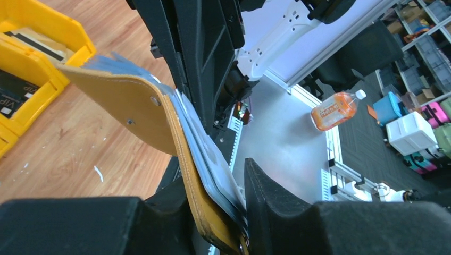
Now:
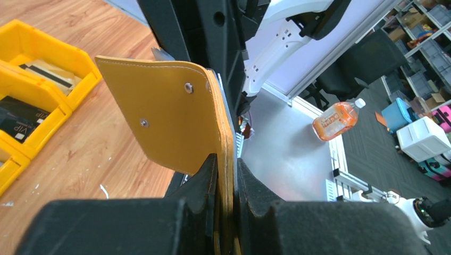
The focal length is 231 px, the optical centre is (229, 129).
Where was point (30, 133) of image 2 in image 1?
[18, 107]
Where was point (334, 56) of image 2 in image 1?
[338, 44]
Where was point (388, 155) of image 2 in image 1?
[376, 148]
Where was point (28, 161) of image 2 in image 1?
[16, 138]
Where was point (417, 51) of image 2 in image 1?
[413, 46]
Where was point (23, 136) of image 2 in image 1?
[9, 110]
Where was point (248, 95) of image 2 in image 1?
[250, 79]
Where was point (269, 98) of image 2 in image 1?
[269, 84]
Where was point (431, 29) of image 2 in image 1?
[428, 24]
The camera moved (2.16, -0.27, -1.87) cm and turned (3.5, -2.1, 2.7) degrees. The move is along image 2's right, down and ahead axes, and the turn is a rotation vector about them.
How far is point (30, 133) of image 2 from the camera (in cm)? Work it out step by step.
In image 1: (18, 107)
Lens distortion: small
Corrected for the turn = (18, 107) rotated by (-3.5, 2.1, -2.7) degrees = (33, 131)
Shift in x = 33 - 30 = 3 px, too small to triangulate
Estimated depth ~ 42.0 cm
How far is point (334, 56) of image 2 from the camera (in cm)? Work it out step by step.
In image 1: (338, 44)
Lens distortion: small
Corrected for the turn = (338, 44) rotated by (-3.5, 2.1, -2.7) degrees = (342, 53)
Shift in x = 342 - 334 = 8 px, too small to triangulate
Estimated depth ~ 79.8 cm
